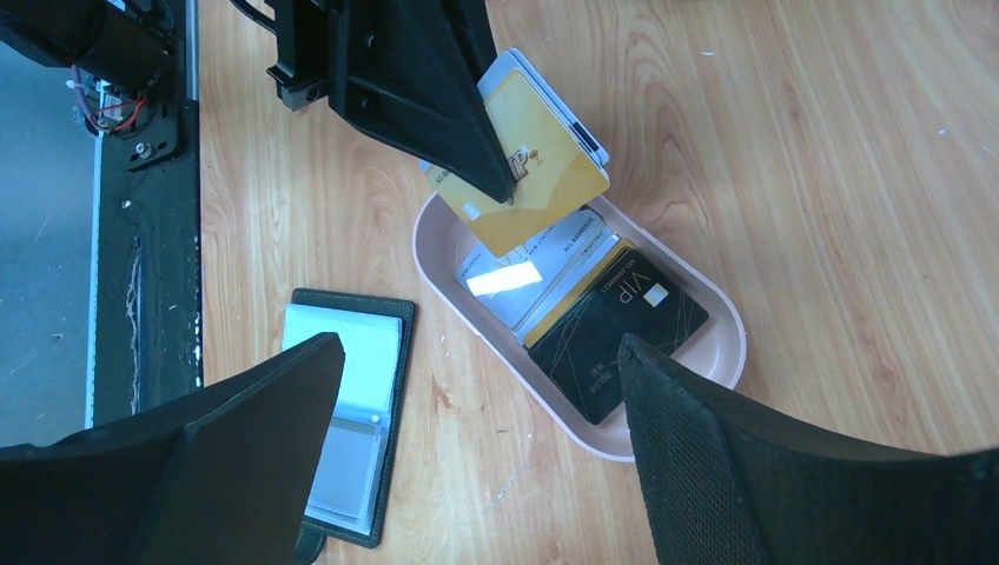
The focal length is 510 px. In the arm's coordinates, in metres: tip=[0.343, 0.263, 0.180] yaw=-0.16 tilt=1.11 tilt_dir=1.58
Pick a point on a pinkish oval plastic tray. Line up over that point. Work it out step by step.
Pinkish oval plastic tray: at (713, 352)
Going straight down, the gripper lands at: (566, 369)
Error right in the image ~ 0.078 m
Error up in the image ~ 0.007 m
Image right, in the arm's axes = (cos(yaw), sin(yaw)) = (cos(-0.16), sin(-0.16)) = (0.987, -0.159)
Image up, in the arm's axes = (-sin(yaw), cos(yaw)) = (0.159, 0.987)
Move = error right * image right + error up * image up = 0.078 * (0.987, -0.159) + 0.007 * (0.159, 0.987) = (0.078, -0.005) m
Goal = tip + move = (0.343, 0.263) + (0.078, -0.005) = (0.421, 0.258) m
Length of the move = sqrt(0.078**2 + (-0.005)**2) = 0.078 m
Lined up before the move (within 0.02 m)? 0.078 >= 0.02, so no
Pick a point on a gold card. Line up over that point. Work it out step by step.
Gold card: at (560, 177)
Going straight down, the gripper lands at: (566, 369)
Error right in the image ~ 0.018 m
Error up in the image ~ 0.069 m
Image right, in the arm's axes = (cos(yaw), sin(yaw)) = (cos(-0.16), sin(-0.16)) = (0.987, -0.159)
Image up, in the arm's axes = (-sin(yaw), cos(yaw)) = (0.159, 0.987)
Move = error right * image right + error up * image up = 0.018 * (0.987, -0.159) + 0.069 * (0.159, 0.987) = (0.029, 0.065) m
Goal = tip + move = (0.343, 0.263) + (0.029, 0.065) = (0.372, 0.328) m
Length of the move = sqrt(0.029**2 + 0.065**2) = 0.071 m
Lined up before the move (within 0.02 m)? 0.071 >= 0.02, so no
